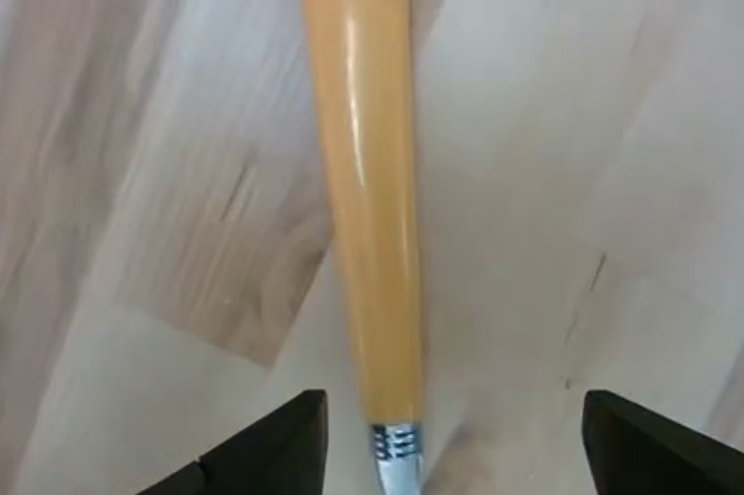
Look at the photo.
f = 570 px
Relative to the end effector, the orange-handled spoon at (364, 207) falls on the left.
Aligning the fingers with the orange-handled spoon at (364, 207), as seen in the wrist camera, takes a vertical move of 4 centimetres up.
